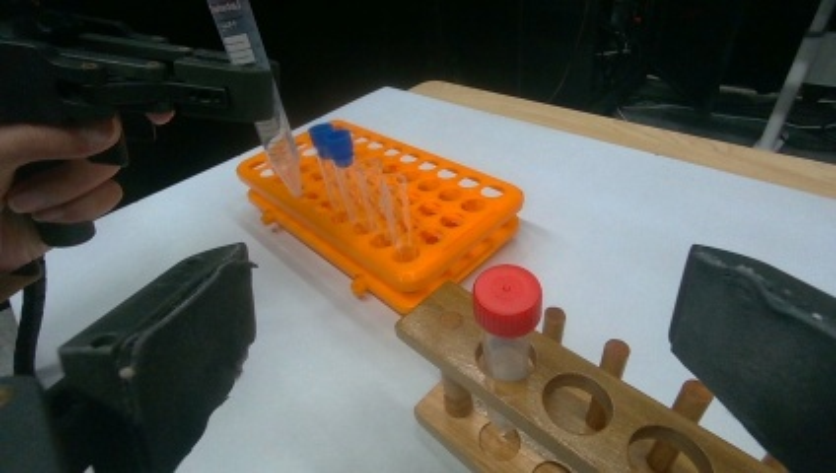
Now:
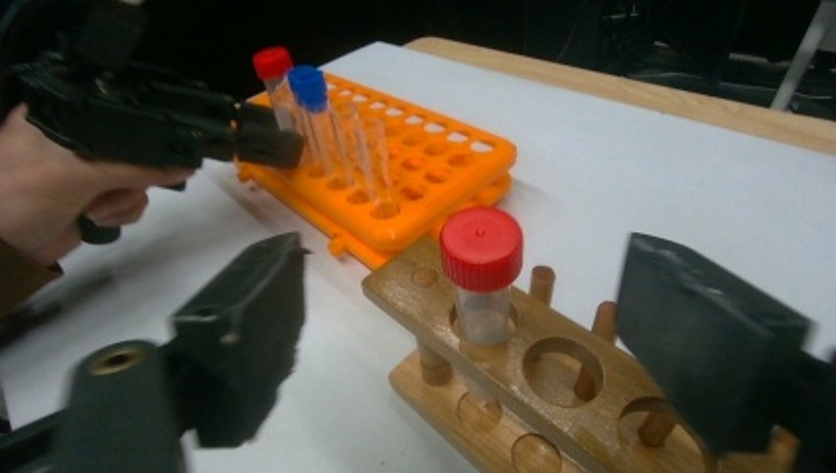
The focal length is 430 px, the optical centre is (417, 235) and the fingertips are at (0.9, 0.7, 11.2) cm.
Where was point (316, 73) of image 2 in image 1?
[344, 133]
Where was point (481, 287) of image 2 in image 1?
[508, 334]
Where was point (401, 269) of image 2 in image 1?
[429, 312]
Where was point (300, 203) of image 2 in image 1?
[322, 245]
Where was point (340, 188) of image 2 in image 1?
[362, 232]
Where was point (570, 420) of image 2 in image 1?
[586, 447]
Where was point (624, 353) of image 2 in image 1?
[630, 387]
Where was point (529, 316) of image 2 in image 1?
[545, 354]
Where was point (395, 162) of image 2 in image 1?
[413, 208]
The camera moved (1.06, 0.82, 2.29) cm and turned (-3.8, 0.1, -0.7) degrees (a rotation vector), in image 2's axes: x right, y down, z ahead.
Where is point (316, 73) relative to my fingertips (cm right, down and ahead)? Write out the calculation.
Same point in image 1: (344, 133)
Lens distortion: small
With the camera's turn undone = (344, 133) rotated by (3.8, -0.1, 0.7) degrees = (343, 101)
Disparity in y = 101 - 73 = 28 px
Pixels from centre = 101 - 235 = -134 px
Depth = (focal length * move down - pixels from centre * move ahead) / disparity = (430 * 0.82 - (-134) * 2.29) / 28 = (352.6 - (-306.86)) / 28 = 659.46 / 28 = 23.6 cm
Right of the camera = (x - centre x) * depth / focal length = (316 - 417) * 23.6 / 430 = -5.5 cm
Down from the camera = (y - centre y) * depth / focal length = (73 - 235) * 23.6 / 430 = -8.9 cm
Offset = (right, down, depth) - fingertips = (-5.5, -8.9, 23.6) - (0.9, 0.7, 11.2) = (-6.4, -9.6, 12.4) cm
Is that point where the fingertips would close? no
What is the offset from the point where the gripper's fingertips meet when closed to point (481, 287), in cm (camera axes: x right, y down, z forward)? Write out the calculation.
Same point in image 1: (508, 334)
Lens distortion: small
With the camera's turn undone = (508, 334) rotated by (3.8, -0.1, 0.7) degrees = (505, 305)
Disparity in x = 505 - 481 = 24 px
Pixels from centre = 505 - 417 = 88 px
Depth = (focal length * move right - pixels from centre * move ahead) / disparity = (430 * 1.06 - 88 * 2.29) / 24 = (455.8 - 201.52) / 24 = 254.28 / 24 = 10.6 cm
Right of the camera = (x - centre x) * depth / focal length = (481 - 417) * 10.6 / 430 = 1.6 cm
Down from the camera = (y - centre y) * depth / focal length = (287 - 235) * 10.6 / 430 = 1.3 cm
Offset = (right, down, depth) - fingertips = (1.6, 1.3, 10.6) - (0.9, 0.7, 11.2) = (0.7, 0.6, -0.6) cm
Is that point where the fingertips would close? yes
